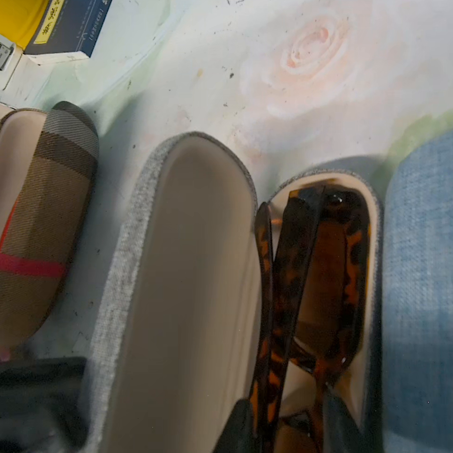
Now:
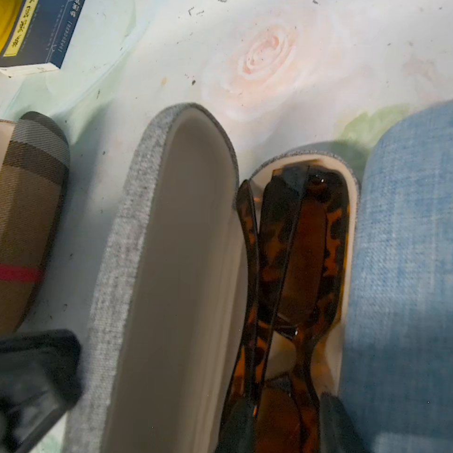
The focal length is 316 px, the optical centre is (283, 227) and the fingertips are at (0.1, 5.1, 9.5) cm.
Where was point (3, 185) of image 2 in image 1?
[33, 177]
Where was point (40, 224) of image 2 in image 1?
[69, 219]
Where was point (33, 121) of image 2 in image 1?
[65, 111]
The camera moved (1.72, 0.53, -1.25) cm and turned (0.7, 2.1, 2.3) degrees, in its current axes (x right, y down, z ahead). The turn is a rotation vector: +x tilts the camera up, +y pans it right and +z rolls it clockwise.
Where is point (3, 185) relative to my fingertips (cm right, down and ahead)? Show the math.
Same point in image 1: (33, 177)
Lens distortion: small
With the camera's turn undone = (33, 177) rotated by (-0.7, -2.1, -2.3) degrees = (12, 190)
Shift in x = 12 − 3 = 9 px, too small to triangulate
Depth by eye ≈ 20.5 cm
Right of the camera = (x − centre x) × depth ÷ focal length = (3 − 283) × 20.5 ÷ 316 = -18.2 cm
Down from the camera = (y − centre y) × depth ÷ focal length = (185 − 227) × 20.5 ÷ 316 = -2.7 cm
Offset = (right, down, depth) − fingertips = (-18.2, -2.7, 20.5) − (0.1, 5.1, 9.5) = (-18.3, -7.8, 11.0) cm
If I closed now, would that point be between the fingertips? no
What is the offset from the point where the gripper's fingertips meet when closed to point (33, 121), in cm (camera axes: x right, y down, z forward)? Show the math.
Same point in image 1: (65, 111)
Lens distortion: small
With the camera's turn undone = (65, 111) rotated by (-0.7, -2.1, -2.3) degrees = (44, 122)
Shift in x = 44 − 33 = 11 px
Pixels from centre = 44 − 283 = -239 px
Depth = (focal length × move right − pixels from centre × move ahead) ÷ shift = (316 × 1.72 − (-239) × (-1.25)) ÷ 11 = (543.52 − 298.75) ÷ 11 = 244.77 ÷ 11 = 22.3 cm
Right of the camera ≈ -17.6 cm
Down from the camera ≈ -7.0 cm
Offset = (right, down, depth) − fingertips = (-17.6, -7.0, 22.3) − (0.1, 5.1, 9.5) = (-17.7, -12.1, 12.8) cm
If I closed now, would that point be between the fingertips? no
